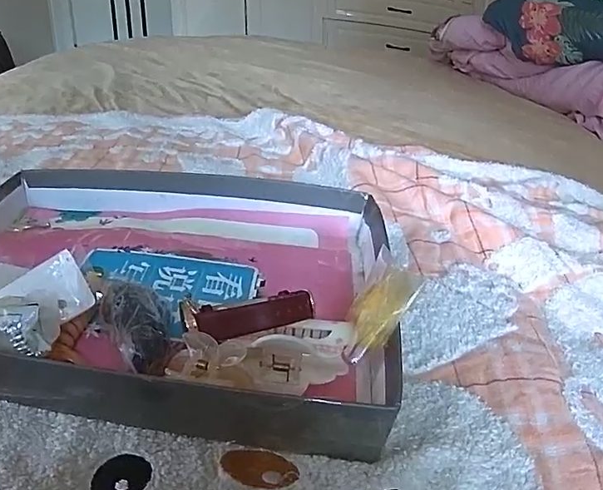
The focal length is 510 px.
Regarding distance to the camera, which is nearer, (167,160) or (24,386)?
(24,386)

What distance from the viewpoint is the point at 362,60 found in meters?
1.409

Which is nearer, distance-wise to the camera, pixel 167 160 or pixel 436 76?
pixel 167 160

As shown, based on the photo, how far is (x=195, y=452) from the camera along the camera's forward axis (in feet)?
0.730

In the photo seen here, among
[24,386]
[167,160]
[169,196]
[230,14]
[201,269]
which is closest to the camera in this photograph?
[24,386]

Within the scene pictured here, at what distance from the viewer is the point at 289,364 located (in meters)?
0.250

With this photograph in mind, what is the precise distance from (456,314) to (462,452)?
119 millimetres

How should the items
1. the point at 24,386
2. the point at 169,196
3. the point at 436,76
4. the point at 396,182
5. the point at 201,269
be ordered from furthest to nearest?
the point at 436,76
the point at 396,182
the point at 169,196
the point at 201,269
the point at 24,386

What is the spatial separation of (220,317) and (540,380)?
0.195 metres

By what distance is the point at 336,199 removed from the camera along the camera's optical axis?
0.411 metres

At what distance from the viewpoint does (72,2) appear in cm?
303.1

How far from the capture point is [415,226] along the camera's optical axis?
0.438 metres

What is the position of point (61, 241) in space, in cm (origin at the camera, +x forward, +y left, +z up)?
(36.6, 18.3, 0.7)

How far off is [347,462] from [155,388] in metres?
0.096

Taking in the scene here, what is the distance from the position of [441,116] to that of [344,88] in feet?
0.694

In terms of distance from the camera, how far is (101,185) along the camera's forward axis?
41.3 cm

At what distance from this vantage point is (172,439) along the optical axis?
22.7 cm

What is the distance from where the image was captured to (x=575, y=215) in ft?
1.763

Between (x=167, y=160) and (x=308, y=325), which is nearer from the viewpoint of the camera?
(x=308, y=325)

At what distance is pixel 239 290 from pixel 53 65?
1.142 meters

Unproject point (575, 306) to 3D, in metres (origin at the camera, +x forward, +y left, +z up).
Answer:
(0.372, -0.226, -0.035)

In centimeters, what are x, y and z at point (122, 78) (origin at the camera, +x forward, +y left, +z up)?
(96.8, 34.0, 35.4)

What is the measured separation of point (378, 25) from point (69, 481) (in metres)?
2.746
